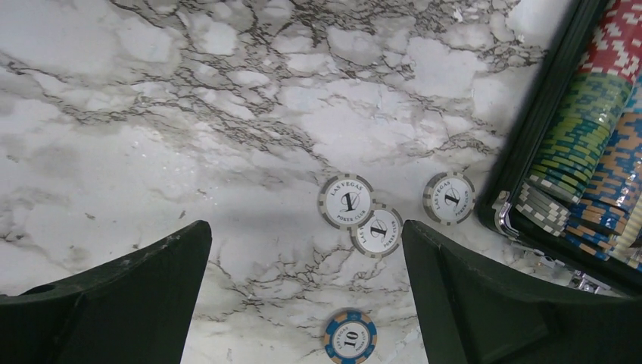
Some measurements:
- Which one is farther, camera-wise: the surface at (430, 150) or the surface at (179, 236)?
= surface at (430, 150)
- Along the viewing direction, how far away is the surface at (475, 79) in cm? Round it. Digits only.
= 25
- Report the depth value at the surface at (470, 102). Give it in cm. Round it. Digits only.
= 25
